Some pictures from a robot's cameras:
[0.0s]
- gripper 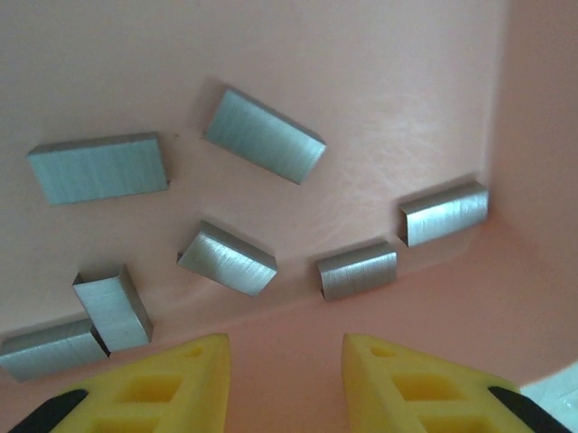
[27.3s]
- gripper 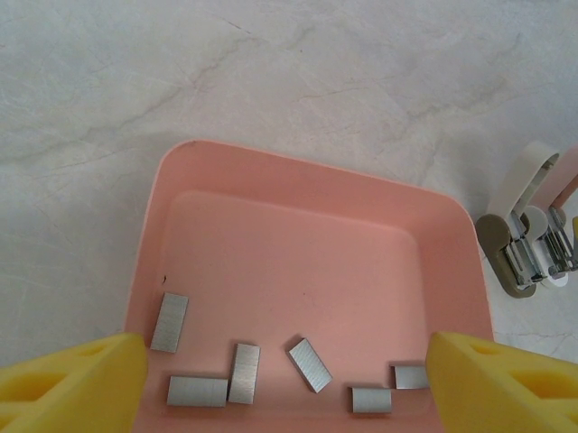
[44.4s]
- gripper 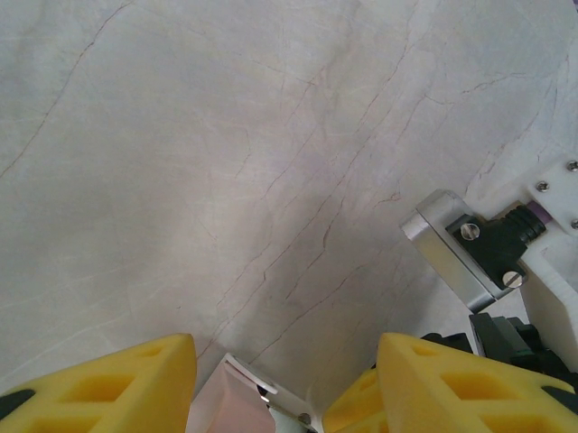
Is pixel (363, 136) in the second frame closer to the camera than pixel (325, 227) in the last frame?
no
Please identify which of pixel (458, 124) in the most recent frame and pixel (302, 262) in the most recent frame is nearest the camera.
pixel (302, 262) in the most recent frame
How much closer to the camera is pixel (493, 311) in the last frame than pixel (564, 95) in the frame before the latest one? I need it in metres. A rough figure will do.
0.15
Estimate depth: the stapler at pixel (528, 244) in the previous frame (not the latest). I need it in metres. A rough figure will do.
0.26
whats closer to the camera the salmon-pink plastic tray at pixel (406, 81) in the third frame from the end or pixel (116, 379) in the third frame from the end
pixel (116, 379) in the third frame from the end
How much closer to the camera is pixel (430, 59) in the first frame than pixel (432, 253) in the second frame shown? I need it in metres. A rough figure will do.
0.15
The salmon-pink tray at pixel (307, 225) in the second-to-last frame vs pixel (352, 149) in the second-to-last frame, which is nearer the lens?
salmon-pink tray at pixel (307, 225) in the second-to-last frame
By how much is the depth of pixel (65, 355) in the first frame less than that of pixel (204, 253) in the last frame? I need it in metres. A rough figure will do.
0.05
